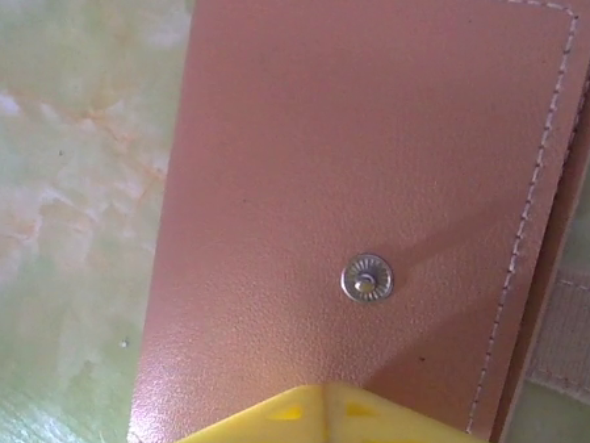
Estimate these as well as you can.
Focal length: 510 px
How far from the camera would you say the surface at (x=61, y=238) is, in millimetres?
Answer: 143 mm
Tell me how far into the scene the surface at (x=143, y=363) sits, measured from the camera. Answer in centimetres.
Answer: 11.3 cm
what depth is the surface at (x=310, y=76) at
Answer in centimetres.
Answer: 9.3 cm
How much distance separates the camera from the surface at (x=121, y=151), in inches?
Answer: 5.2 in
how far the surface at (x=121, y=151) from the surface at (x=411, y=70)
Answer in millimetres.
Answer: 79 mm
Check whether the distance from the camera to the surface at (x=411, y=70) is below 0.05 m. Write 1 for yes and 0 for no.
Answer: 0
